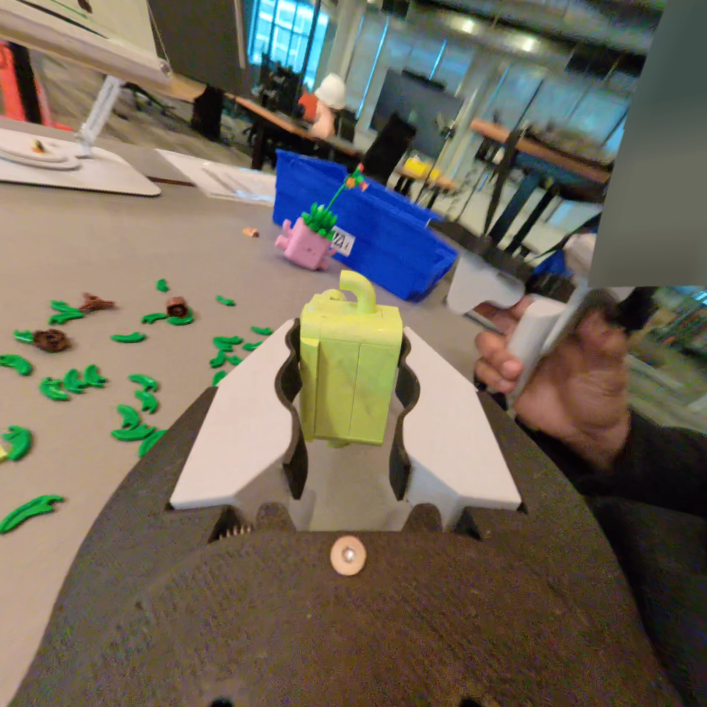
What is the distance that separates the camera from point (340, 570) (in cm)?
4.9

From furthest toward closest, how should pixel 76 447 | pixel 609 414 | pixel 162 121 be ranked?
pixel 162 121 > pixel 609 414 > pixel 76 447

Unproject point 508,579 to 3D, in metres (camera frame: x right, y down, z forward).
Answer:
(0.025, 0.036, 0.047)

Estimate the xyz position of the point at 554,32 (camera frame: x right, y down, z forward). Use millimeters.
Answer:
(2962, -4737, 4374)

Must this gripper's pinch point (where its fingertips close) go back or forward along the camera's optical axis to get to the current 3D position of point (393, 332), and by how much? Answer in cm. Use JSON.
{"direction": "back", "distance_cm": 3.6}

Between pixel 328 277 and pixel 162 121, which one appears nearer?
pixel 328 277

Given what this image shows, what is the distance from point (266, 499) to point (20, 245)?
327 millimetres

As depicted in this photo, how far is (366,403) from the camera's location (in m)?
0.127

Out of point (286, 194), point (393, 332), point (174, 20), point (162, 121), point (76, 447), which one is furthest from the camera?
point (162, 121)

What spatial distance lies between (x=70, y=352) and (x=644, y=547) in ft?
1.167

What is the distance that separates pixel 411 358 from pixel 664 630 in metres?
0.168

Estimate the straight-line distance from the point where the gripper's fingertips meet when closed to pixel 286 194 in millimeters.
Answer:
403

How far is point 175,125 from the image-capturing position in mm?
3774

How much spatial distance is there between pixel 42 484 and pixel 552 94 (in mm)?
7208

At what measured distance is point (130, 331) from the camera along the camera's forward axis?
0.216 m

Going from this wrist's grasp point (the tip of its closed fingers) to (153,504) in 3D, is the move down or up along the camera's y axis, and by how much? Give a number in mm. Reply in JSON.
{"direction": "down", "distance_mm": 46}

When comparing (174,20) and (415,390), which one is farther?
(174,20)

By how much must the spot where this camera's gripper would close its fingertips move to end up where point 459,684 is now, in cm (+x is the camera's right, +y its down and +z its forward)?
(1.4, 5.7, -11.5)

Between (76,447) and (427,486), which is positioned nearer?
(427,486)

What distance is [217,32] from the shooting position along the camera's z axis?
1.211ft

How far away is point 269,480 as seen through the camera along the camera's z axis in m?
0.067

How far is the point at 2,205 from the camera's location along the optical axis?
10.62 inches

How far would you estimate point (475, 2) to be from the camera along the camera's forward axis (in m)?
4.088

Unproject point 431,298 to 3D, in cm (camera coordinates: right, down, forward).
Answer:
(13.4, -9.4, 50.7)

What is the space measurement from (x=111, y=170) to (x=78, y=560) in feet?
1.767

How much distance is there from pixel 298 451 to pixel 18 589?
12.8cm

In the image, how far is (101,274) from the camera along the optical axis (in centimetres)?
25.0
